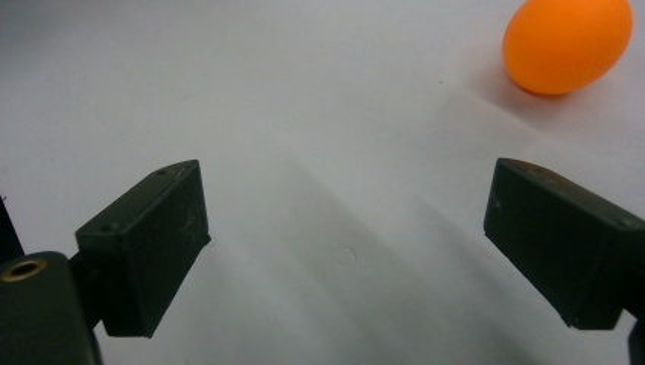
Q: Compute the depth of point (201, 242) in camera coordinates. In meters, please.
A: about 0.093 meters
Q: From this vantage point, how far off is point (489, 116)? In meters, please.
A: about 0.139 meters
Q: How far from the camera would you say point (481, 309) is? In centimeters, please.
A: about 10.6 centimeters
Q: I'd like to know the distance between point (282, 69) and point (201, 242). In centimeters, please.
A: about 11.3 centimeters
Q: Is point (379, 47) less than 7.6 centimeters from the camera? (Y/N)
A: N
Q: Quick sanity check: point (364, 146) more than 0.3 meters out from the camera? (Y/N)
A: N
